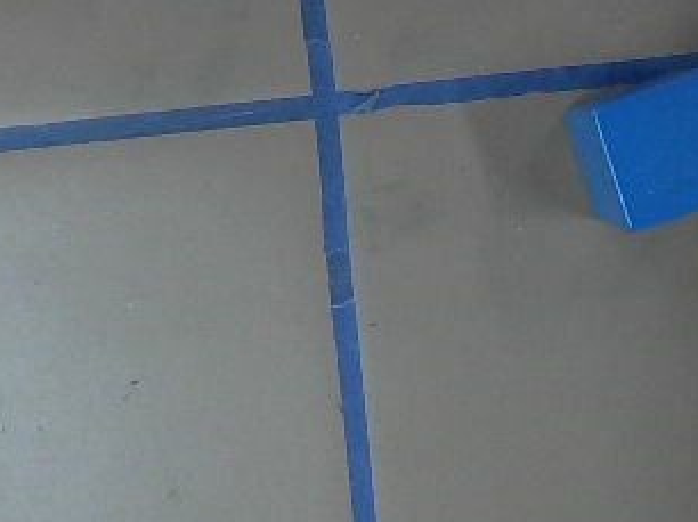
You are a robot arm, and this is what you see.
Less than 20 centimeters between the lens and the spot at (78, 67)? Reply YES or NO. NO
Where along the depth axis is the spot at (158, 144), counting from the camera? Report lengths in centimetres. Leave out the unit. 44.4
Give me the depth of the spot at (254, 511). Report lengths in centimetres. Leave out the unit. 46.6
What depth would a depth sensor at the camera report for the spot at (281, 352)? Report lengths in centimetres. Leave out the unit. 45.6
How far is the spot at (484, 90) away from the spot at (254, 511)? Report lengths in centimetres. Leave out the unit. 20.8
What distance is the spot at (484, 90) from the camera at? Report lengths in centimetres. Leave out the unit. 44.3
